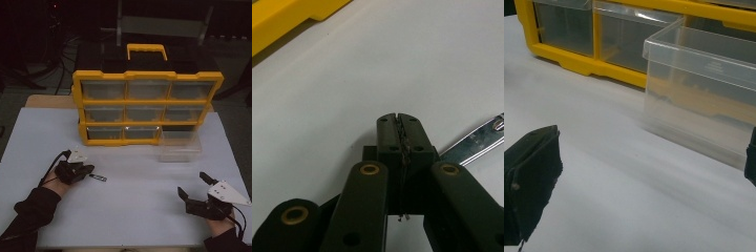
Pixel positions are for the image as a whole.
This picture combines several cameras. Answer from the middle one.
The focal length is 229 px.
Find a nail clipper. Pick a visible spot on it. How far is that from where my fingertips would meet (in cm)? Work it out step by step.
Where the fingertips would meet: pixel (394, 141), depth ≈ 11.4 cm
Nail clipper: pixel (480, 141), depth ≈ 10.7 cm
Ahead = object depth - fingertip depth = 10.7 - 11.4 = -0.7 cm
Right of the fingertips ≈ 4.0 cm
Down from the fingertips ≈ 0.0 cm
Straight-line distance = √(ahead² + right² + down²) = √((-0.7)² + 4.0² + 0.0²) = 4.1 cm
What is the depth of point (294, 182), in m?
0.10
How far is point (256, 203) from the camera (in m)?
0.10
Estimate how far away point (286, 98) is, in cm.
12.6
